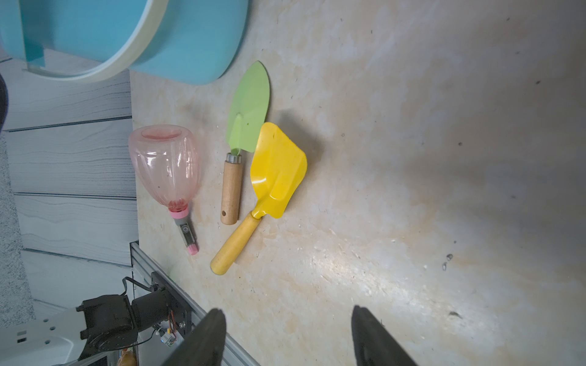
1. Determine if the end effector, advanced 100 mm along its pointing direction, would still be short of the green trowel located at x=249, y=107.
A) No
B) Yes
B)
2. What is the lateral distance, with direction, from the gripper tips to the green trowel?
A) left by 48 mm
B) right by 48 mm
A)
3. The pink translucent spray bottle sideways from the fingers: how far?
A) left by 169 mm
B) right by 169 mm
A)
4. Left or right of the claw is the light-blue bucket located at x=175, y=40?
A) left
B) right
A)
